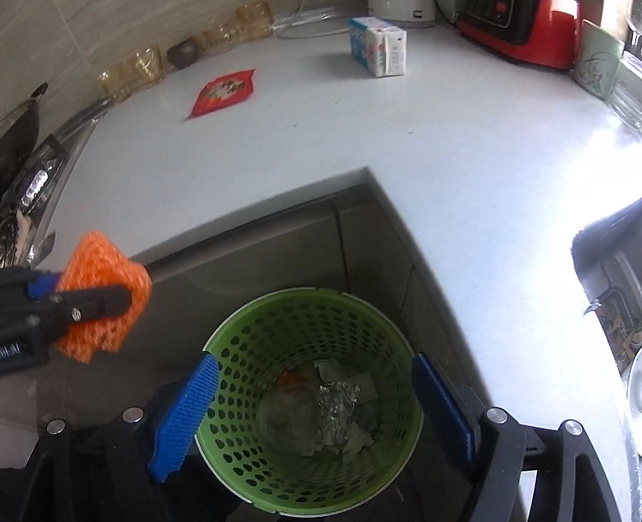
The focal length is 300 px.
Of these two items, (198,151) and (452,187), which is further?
(198,151)

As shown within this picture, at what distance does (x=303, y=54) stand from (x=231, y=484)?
609 mm

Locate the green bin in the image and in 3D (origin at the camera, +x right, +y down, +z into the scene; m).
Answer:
(310, 394), at (-0.018, 0.230, 0.477)

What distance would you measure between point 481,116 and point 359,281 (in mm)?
258

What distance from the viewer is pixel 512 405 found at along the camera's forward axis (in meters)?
0.123

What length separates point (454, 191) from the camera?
20.3 cm

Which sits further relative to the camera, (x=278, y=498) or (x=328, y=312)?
(x=328, y=312)

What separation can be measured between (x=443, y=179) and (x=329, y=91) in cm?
18.8

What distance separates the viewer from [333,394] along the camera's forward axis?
1.576 feet

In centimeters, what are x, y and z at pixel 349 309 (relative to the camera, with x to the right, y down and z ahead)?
(3.4, 5.7, 34.7)

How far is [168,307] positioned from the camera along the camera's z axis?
0.313 meters

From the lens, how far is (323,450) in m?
0.444

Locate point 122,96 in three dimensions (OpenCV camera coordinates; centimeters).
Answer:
(-45.0, -38.8, 49.1)

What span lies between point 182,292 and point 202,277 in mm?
35

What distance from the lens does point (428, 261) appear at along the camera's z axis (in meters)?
0.177

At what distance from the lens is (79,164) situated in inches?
14.68

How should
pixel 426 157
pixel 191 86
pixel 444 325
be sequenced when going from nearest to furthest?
1. pixel 444 325
2. pixel 426 157
3. pixel 191 86

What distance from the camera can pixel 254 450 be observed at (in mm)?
358
